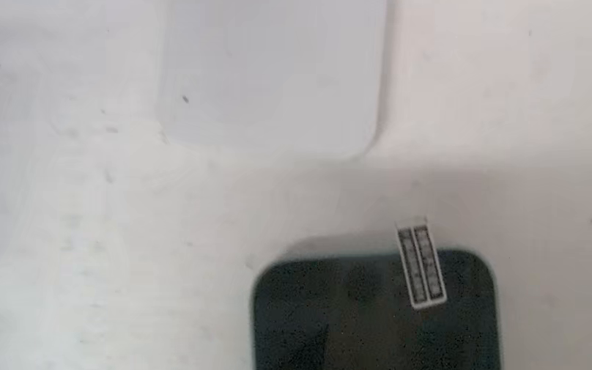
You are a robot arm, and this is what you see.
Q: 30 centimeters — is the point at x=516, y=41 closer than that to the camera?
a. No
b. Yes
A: b
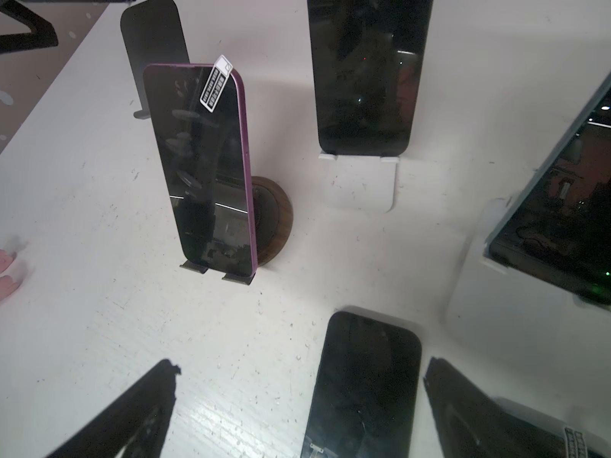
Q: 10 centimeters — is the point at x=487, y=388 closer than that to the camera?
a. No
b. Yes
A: a
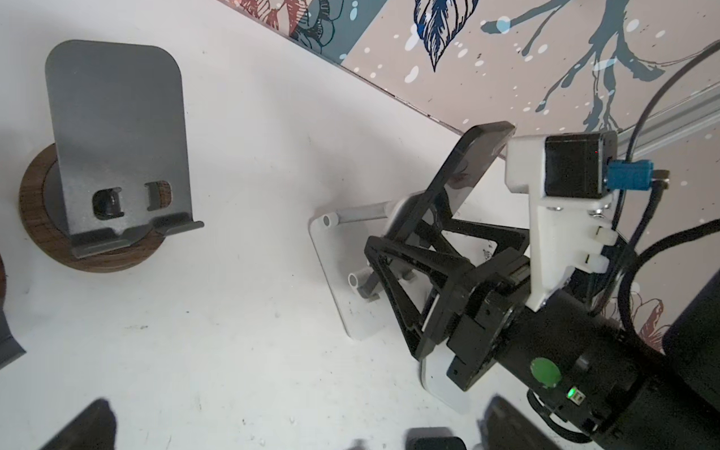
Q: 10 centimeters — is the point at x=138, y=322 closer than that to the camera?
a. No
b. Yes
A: a
